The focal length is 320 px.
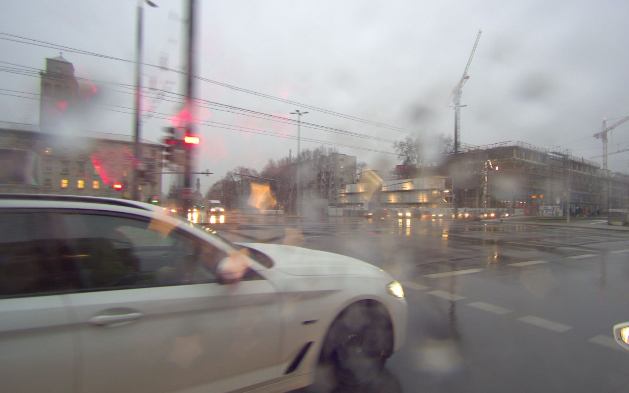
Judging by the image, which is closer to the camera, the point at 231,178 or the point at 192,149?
the point at 192,149

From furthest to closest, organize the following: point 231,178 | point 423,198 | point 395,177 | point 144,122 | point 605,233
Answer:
point 395,177, point 423,198, point 605,233, point 144,122, point 231,178

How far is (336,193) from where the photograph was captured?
57.0m

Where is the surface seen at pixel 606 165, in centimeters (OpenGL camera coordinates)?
(2134, 238, -2374)

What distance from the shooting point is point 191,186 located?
32.6 feet

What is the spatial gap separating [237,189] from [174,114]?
24.5ft

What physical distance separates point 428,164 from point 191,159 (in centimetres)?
7627

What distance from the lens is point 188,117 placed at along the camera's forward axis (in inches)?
393

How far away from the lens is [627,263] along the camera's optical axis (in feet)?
74.8

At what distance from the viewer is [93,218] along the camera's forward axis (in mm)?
1883

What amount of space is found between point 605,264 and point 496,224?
10.2 meters

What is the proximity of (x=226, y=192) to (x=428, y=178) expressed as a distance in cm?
6129

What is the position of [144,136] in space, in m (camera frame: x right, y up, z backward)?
(-9.88, 3.45, -18.46)

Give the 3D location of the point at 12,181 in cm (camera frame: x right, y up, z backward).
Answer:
(-4270, 231, -4532)

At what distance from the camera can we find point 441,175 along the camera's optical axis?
72.1m

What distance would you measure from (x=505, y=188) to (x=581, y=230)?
27.8m

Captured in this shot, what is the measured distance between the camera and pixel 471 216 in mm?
44029

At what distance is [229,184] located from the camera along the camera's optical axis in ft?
55.7

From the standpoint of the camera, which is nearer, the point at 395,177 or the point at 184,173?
the point at 184,173

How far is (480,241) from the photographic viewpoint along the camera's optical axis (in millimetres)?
39381

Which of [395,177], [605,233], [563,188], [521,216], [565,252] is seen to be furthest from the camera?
[395,177]

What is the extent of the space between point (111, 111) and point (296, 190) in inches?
1101

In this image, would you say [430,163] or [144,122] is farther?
[430,163]
